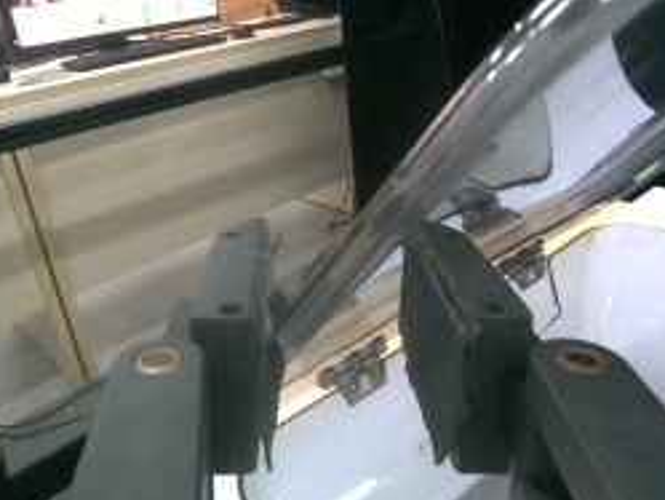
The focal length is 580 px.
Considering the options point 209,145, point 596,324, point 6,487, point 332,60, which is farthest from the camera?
point 209,145

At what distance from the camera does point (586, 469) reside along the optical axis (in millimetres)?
59

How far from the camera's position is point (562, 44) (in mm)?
101

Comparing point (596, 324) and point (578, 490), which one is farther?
point (596, 324)

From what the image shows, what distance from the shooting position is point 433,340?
0.296ft

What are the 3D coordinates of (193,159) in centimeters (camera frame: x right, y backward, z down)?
(-36.4, -148.2, -23.7)

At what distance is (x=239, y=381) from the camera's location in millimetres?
77

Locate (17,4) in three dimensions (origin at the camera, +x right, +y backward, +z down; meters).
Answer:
(-0.784, -1.355, -0.611)

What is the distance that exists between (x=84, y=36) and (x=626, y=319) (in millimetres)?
1548

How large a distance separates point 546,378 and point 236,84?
1.090 metres

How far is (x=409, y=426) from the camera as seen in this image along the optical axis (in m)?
0.233

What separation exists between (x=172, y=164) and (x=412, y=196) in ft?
4.634

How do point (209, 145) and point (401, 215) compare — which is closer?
point (401, 215)

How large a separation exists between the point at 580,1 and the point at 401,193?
4.5 cm

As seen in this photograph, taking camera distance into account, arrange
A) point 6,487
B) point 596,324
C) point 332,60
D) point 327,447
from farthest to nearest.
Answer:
point 332,60
point 596,324
point 327,447
point 6,487

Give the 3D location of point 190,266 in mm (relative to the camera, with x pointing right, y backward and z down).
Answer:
(-492, -1975, 55)

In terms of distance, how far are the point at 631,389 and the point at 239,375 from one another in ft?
0.154

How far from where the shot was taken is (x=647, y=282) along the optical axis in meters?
0.290

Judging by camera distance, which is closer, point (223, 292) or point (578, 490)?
point (578, 490)

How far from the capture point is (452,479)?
0.270 metres

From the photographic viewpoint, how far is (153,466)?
5.3 cm

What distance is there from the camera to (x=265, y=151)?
1633mm

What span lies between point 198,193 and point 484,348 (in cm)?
150.6
